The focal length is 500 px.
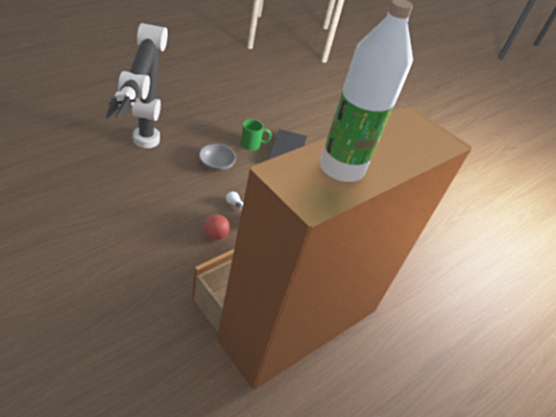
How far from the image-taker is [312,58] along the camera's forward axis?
8.361 feet

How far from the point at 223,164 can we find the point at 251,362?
84.3cm

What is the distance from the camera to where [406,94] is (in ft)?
8.023

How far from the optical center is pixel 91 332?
1272 millimetres

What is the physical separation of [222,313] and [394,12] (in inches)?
31.51

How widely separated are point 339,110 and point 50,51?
1.837 metres

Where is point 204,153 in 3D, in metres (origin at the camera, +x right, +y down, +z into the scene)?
(-0.276, -0.206, 1.836)

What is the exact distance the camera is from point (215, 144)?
1.855 metres

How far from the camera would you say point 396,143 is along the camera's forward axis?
1.045 meters

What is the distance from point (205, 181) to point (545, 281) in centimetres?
118.2

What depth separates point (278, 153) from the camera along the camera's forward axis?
190.4cm

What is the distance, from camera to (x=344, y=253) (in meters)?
1.011

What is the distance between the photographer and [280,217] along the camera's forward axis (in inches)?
34.91

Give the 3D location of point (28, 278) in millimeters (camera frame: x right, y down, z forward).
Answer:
(-711, 199, 1346)

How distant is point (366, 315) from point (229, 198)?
0.578m

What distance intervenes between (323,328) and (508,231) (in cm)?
95.2

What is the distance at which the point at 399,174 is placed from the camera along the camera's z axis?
97.5 centimetres

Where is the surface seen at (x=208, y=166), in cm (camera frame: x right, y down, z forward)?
(-24.9, -15.0, 177.1)
